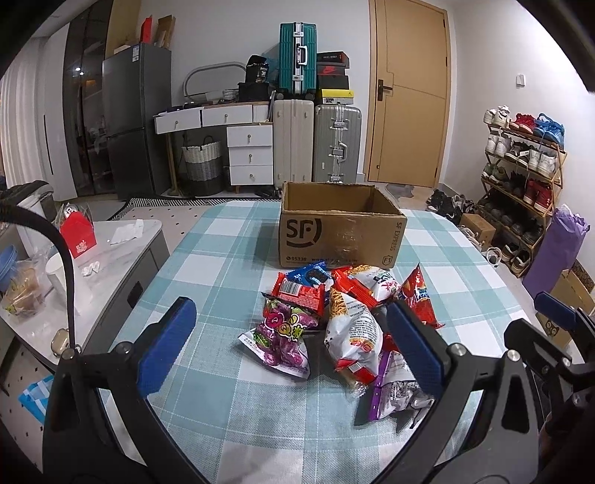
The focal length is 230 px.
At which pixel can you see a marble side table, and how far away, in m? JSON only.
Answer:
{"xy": [118, 264], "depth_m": 0.601}

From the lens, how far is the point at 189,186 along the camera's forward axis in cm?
220.9

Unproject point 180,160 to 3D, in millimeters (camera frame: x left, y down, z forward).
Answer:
(1279, -844, 2324)

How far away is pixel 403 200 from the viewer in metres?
2.332

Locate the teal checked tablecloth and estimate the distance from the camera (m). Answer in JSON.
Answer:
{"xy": [223, 260], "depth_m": 0.469}

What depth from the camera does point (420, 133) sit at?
2421 millimetres

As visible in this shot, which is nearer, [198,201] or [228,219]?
[228,219]

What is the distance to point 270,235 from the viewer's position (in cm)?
55.9

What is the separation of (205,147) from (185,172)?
1.502 ft

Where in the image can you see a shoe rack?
[521, 175]

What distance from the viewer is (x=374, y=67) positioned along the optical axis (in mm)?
2085

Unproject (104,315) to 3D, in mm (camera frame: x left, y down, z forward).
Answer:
(508, 222, 436)

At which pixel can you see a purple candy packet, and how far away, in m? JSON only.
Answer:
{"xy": [283, 335], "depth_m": 0.264}

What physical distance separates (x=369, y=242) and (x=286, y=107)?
1.823 meters

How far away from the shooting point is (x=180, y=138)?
221.0 centimetres

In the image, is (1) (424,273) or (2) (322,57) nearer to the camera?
(1) (424,273)

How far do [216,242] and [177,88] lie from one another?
2682 millimetres

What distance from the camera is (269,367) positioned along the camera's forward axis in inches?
10.46

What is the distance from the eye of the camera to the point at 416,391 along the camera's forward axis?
190 millimetres

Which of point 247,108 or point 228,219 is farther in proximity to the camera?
point 247,108

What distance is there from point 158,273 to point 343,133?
1.987m
